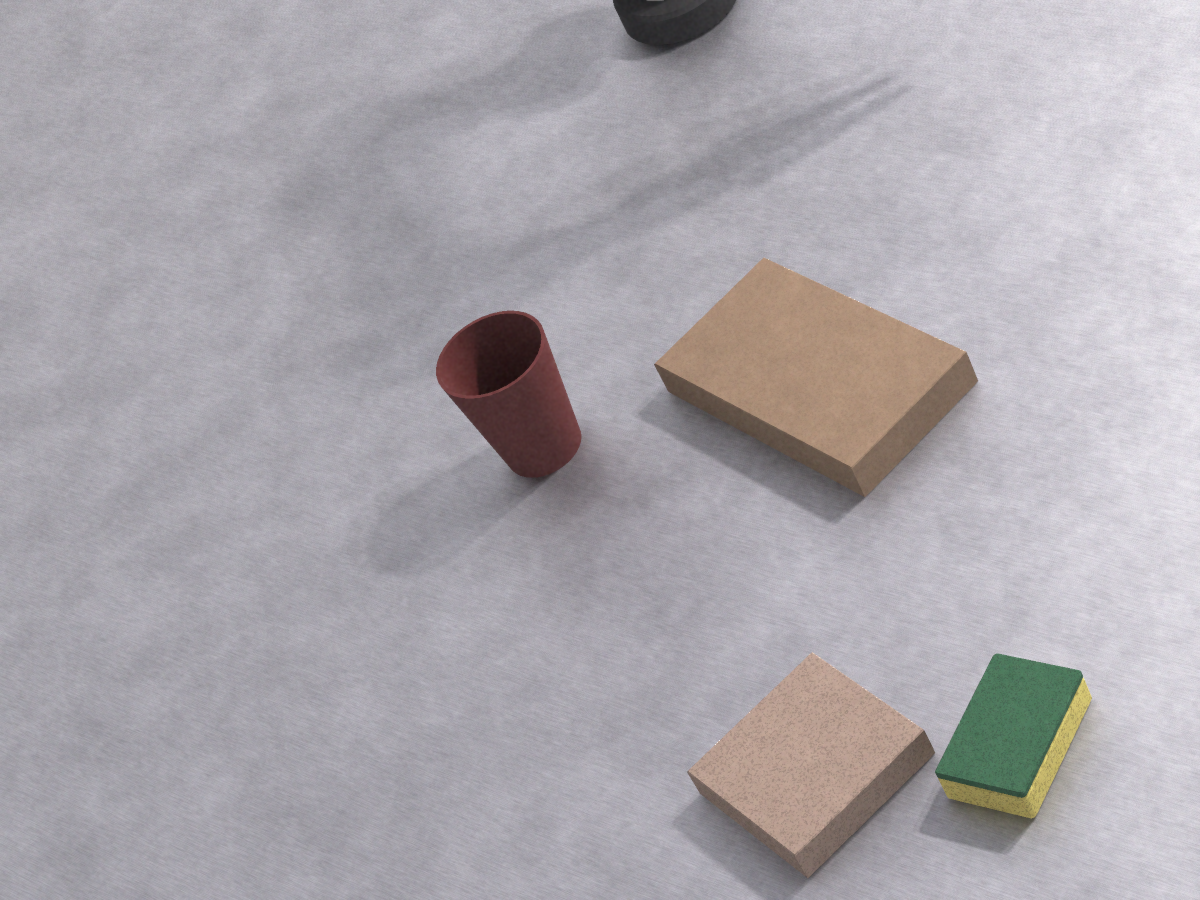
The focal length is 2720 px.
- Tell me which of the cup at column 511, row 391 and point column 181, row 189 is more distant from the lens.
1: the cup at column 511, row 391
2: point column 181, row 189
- 2
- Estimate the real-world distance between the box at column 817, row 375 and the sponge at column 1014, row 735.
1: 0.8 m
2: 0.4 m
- 2
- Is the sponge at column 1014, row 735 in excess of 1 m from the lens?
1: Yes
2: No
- 1
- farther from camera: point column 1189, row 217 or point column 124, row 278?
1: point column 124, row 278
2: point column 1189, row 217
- 1
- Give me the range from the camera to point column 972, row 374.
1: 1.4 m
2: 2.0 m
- 2
